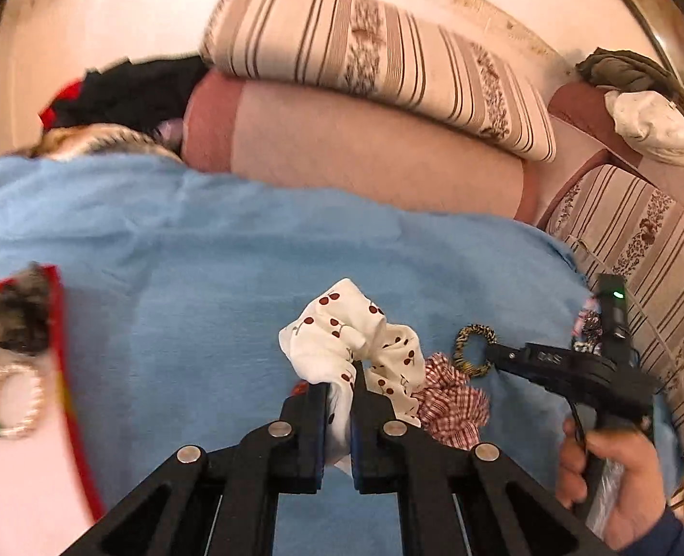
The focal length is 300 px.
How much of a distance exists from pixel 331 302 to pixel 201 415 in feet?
0.423

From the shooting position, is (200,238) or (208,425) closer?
(208,425)

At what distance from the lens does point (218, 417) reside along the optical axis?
6.64 inches

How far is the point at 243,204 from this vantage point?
1.225 feet

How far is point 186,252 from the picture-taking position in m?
0.268

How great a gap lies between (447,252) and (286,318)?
0.279 m

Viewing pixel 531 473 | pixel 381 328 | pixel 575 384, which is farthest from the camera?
pixel 531 473

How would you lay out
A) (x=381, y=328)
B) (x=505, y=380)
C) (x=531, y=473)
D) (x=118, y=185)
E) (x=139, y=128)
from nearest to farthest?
(x=381, y=328)
(x=531, y=473)
(x=505, y=380)
(x=118, y=185)
(x=139, y=128)

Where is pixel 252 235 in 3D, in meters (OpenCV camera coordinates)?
(-0.096, -0.046, 0.308)

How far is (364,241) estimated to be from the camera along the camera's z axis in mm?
363

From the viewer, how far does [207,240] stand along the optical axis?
0.934 feet

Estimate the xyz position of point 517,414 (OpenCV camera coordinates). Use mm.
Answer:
(174, 132, 232)

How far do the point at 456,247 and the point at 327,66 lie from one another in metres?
0.347

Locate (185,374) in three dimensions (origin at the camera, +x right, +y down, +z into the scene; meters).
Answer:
(-0.112, 0.068, 0.181)

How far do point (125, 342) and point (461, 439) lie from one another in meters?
0.257

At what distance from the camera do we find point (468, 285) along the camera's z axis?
0.368 meters

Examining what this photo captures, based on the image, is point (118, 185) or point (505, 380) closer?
point (505, 380)

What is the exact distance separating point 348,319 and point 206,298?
17.0 cm

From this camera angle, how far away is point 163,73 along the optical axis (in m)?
0.424

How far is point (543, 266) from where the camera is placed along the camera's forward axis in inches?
19.16

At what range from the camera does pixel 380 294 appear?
30.1 cm

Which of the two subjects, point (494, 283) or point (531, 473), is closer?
point (531, 473)

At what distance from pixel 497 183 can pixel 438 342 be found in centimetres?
47.2
